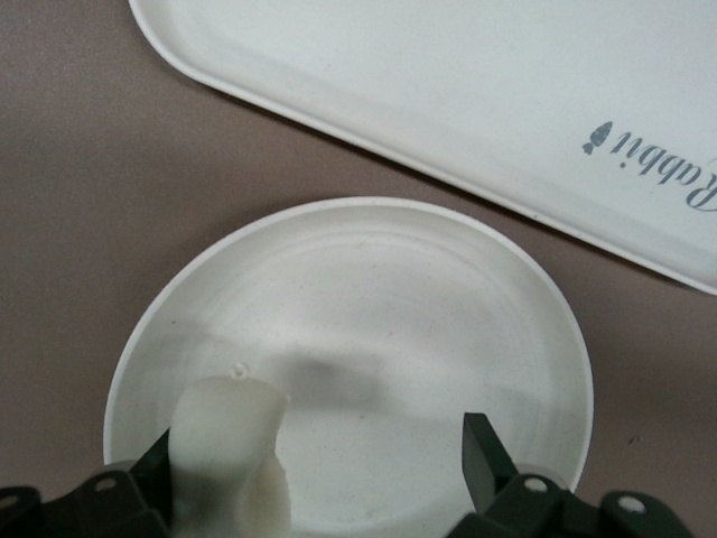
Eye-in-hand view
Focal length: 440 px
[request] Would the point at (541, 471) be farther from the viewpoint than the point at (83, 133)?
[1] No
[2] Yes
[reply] [2]
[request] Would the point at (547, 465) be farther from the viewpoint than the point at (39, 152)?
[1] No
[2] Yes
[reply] [2]
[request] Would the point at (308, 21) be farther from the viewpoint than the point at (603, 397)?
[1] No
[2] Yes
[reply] [1]
